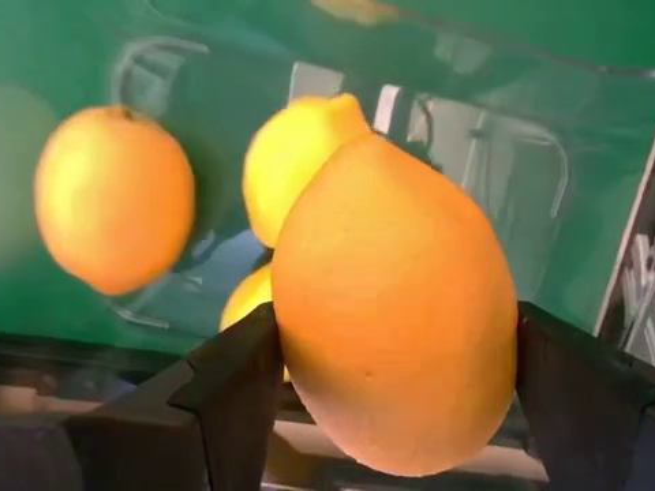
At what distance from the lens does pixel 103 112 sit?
17.7cm

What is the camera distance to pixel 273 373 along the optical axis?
9.4cm

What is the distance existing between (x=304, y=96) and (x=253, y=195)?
0.064 m

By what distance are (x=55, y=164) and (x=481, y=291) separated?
15.7 cm

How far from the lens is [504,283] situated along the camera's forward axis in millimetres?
90

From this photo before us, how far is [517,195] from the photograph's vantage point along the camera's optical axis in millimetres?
223

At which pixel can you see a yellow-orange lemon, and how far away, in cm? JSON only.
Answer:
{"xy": [396, 314], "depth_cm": 8.3}

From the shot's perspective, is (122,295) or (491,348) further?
(122,295)

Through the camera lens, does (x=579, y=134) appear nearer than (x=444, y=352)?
No

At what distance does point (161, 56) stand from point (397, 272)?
0.596 ft

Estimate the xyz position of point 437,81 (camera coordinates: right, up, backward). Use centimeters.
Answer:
(5.3, 8.0, -21.1)

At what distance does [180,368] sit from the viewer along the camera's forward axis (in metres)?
0.072

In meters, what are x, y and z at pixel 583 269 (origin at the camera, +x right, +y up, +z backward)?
(0.141, -0.013, -0.233)

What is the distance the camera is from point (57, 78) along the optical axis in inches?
8.42

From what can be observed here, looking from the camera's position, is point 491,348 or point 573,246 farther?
point 573,246

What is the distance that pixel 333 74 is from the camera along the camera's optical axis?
21.1cm

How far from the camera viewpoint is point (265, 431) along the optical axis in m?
0.091
